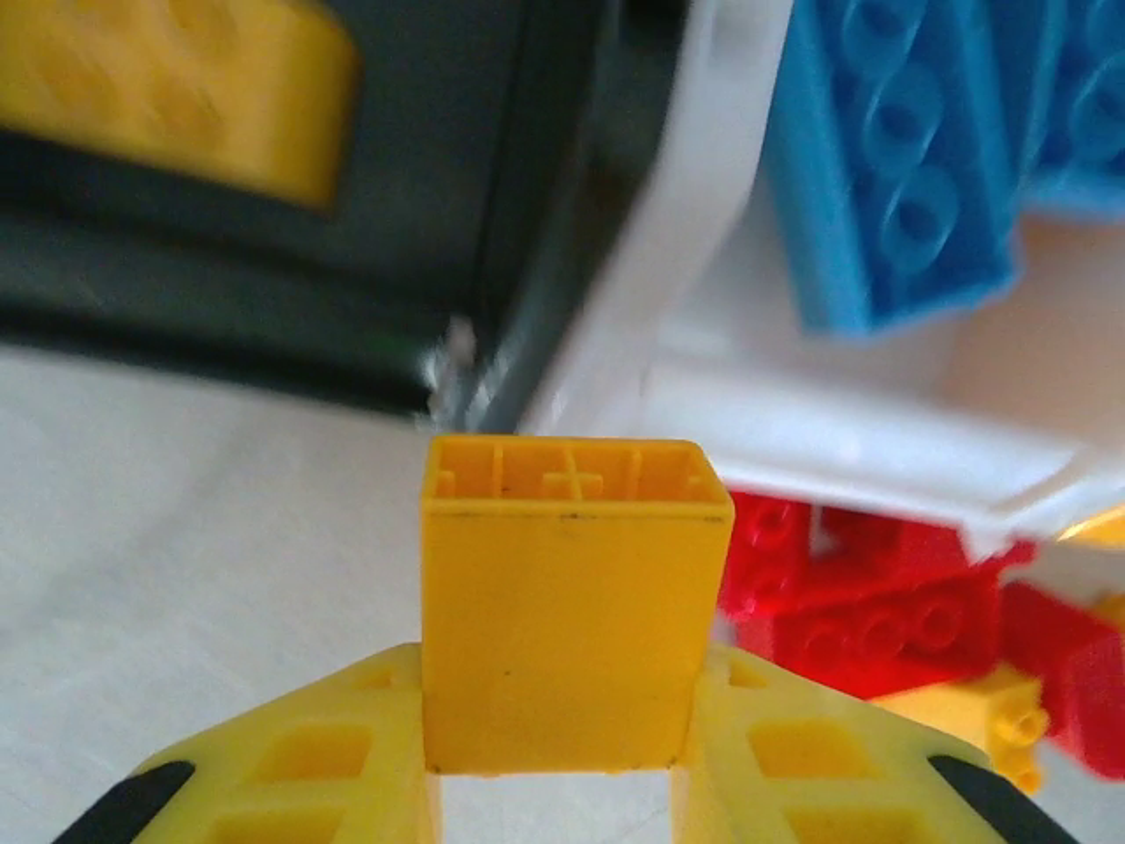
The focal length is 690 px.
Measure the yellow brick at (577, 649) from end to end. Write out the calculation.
True span ≈ 3.8 cm
Edges: (577, 440), (577, 769)
Span in the image = 769 - 440 = 329 px
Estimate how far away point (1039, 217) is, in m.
0.149
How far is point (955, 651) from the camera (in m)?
0.176
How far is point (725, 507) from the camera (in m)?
0.070
